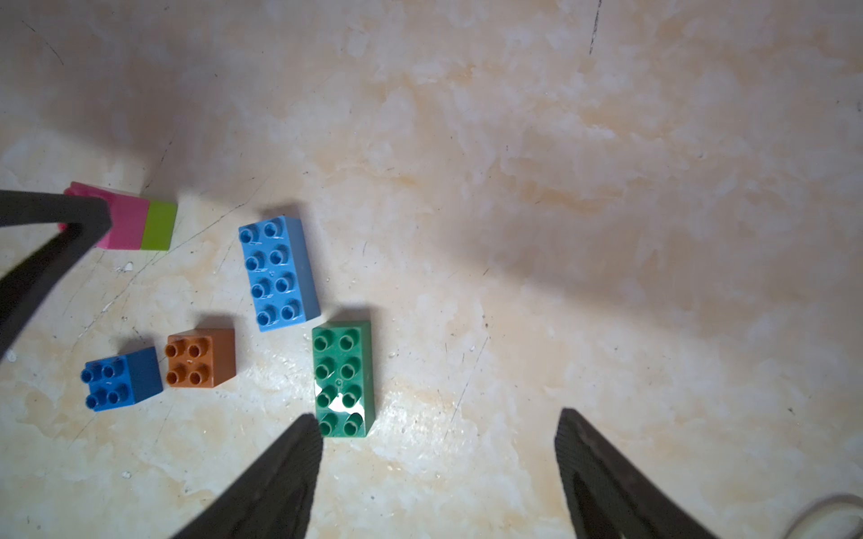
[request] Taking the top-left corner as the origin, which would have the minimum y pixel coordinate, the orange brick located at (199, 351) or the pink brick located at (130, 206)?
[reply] The pink brick
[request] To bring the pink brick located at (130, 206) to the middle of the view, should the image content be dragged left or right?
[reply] Right
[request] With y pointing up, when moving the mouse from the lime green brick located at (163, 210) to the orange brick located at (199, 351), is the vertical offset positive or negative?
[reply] Negative
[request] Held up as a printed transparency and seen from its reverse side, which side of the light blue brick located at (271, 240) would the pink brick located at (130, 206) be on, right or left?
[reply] Right
